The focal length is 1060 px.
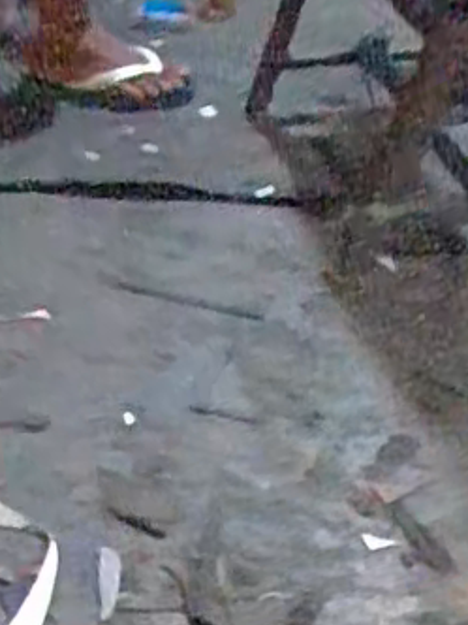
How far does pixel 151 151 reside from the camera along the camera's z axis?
144.0cm

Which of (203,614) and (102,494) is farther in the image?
(102,494)

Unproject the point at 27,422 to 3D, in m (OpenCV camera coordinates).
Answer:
(-0.193, 0.103, 0.975)

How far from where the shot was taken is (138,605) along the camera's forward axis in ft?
2.691

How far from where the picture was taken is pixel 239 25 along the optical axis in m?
1.455

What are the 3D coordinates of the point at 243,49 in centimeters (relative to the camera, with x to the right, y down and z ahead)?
(1.0, -34.4, 144.4)

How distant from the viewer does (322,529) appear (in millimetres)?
891

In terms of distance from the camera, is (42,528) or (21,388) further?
(21,388)

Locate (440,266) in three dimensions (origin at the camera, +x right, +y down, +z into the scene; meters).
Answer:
(0.225, -0.049, 1.204)

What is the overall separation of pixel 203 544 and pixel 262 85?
752 millimetres

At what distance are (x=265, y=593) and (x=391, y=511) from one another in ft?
0.480

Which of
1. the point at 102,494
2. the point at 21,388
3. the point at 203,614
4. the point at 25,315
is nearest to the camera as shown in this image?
the point at 203,614

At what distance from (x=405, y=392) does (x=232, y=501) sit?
0.742 feet

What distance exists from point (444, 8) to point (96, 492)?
71.2 centimetres

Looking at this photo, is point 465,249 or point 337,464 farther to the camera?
point 465,249

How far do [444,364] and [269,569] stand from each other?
12.68 inches

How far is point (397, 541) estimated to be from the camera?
2.909 ft

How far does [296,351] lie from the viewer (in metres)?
1.102

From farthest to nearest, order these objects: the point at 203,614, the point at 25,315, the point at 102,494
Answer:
the point at 25,315
the point at 102,494
the point at 203,614

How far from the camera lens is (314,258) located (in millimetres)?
1217

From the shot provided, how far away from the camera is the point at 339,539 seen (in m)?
0.881

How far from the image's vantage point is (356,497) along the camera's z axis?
926mm

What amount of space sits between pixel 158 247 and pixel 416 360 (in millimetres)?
319
